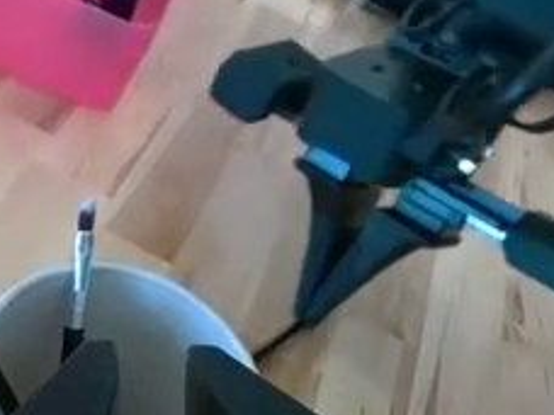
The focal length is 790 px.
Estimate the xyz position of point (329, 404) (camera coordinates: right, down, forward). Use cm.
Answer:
(2.3, 9.2, 37.8)

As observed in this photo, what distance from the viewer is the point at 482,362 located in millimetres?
446

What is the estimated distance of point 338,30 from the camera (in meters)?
0.64

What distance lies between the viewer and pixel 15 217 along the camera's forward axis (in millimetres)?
370

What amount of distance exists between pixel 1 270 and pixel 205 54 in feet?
0.81

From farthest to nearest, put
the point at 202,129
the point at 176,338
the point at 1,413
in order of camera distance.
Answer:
the point at 202,129 > the point at 176,338 > the point at 1,413

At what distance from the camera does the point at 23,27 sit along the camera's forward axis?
415 millimetres

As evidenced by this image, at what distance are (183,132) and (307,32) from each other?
0.18 m

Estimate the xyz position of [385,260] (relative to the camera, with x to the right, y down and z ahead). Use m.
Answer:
(0.047, 0.025, 0.385)

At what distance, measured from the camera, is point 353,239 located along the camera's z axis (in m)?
0.39

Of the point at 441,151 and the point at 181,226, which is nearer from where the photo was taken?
the point at 441,151

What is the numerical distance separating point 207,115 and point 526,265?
22.0 centimetres

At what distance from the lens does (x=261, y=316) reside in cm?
39.8

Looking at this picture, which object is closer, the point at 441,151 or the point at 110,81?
the point at 441,151

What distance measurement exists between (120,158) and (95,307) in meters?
0.21

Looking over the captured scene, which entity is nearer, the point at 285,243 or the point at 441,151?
the point at 441,151

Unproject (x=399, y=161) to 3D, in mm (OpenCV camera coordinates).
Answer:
(45, -17, 323)

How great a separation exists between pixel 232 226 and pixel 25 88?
0.14 metres

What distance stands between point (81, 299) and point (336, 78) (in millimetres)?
149

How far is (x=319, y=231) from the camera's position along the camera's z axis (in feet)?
1.28

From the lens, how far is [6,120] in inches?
16.33

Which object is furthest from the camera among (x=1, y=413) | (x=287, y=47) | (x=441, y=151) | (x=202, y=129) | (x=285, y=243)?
(x=202, y=129)

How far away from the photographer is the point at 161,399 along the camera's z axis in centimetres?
25.3
